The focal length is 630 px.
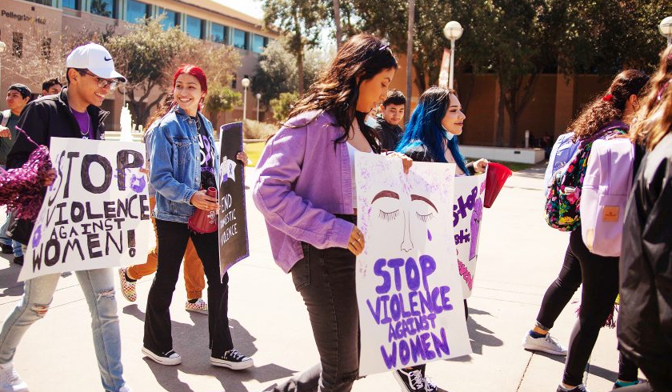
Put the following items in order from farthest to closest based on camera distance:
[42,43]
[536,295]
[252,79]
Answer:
1. [252,79]
2. [42,43]
3. [536,295]

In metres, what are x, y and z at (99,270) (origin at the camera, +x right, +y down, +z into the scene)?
(-1.27, 0.40, 3.38)

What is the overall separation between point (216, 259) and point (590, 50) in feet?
90.3

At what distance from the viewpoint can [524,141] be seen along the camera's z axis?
3810cm

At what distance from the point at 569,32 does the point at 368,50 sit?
2742 centimetres

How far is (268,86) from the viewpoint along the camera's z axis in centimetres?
5883

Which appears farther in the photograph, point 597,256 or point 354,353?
point 597,256

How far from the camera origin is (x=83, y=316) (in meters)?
4.97

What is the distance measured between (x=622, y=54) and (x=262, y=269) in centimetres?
2658

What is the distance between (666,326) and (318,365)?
1443 millimetres

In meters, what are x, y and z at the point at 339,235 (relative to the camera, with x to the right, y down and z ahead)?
(0.01, 0.16, 2.48)

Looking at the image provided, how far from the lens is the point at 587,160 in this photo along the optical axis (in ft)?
12.3

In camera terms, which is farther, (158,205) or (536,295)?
(536,295)

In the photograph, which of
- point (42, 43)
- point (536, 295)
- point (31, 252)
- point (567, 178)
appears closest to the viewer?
point (31, 252)

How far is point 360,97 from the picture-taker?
8.93ft

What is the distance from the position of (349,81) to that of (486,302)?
3632mm

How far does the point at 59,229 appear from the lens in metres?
3.27

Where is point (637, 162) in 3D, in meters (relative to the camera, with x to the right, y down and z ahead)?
(1.48, -0.16, 3.10)

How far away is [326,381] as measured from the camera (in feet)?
8.49

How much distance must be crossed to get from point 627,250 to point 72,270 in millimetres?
2585

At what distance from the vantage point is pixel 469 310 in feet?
18.1

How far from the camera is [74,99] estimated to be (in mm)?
3502
